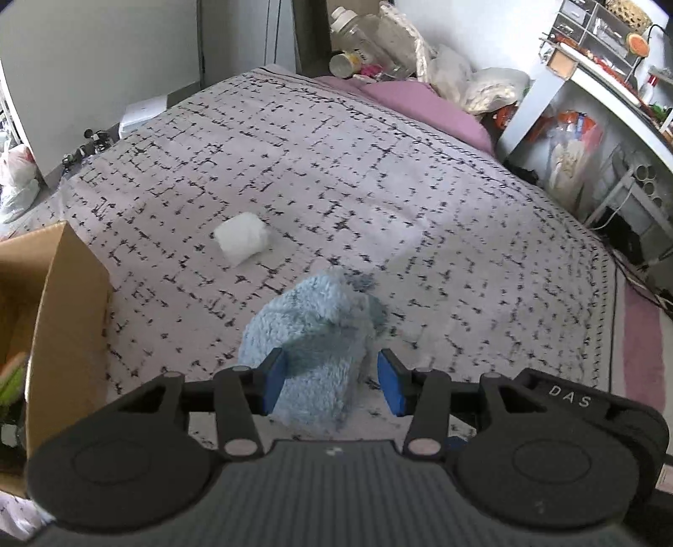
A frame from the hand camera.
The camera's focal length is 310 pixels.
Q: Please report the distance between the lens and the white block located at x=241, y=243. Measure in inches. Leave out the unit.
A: 10.4
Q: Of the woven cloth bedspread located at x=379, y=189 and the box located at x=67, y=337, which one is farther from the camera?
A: woven cloth bedspread
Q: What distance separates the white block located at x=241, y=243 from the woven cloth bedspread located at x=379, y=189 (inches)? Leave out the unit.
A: 6.9
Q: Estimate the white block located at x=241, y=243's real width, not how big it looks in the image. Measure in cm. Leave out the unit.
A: 4.6
